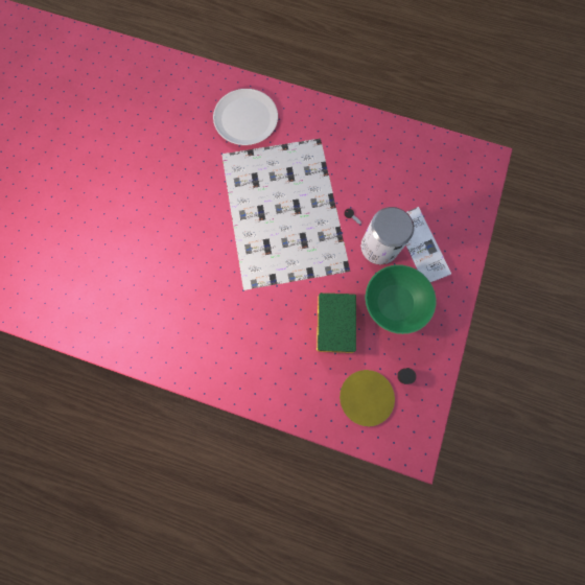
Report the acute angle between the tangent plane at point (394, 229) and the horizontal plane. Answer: About 0°
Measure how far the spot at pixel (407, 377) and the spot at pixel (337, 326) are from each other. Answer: About 15 cm
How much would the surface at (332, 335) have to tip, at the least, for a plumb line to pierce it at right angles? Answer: About 0°
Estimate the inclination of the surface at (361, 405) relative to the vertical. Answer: About 90°
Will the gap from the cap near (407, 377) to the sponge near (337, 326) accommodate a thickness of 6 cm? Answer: Yes
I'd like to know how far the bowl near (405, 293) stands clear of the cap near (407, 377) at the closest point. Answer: About 6 cm
